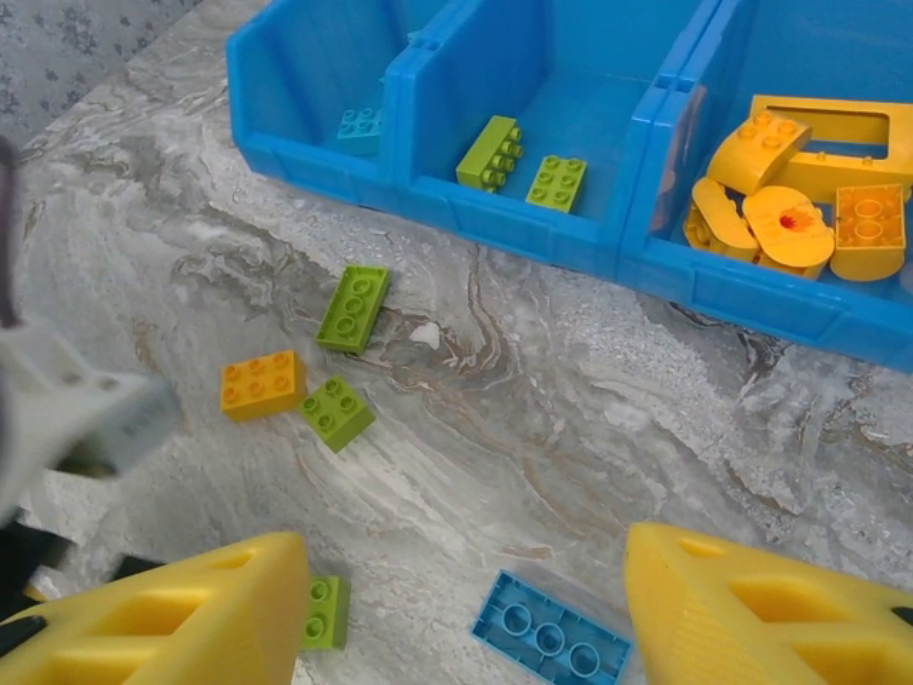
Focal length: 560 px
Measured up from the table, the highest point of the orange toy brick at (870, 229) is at 3.5 cm.
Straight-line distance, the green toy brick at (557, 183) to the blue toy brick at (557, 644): 28.2 cm.
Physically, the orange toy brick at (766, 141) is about 5.4 cm in length.
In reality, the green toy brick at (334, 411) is 3.0 cm wide.
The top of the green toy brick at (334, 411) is 2.3 cm above the table.
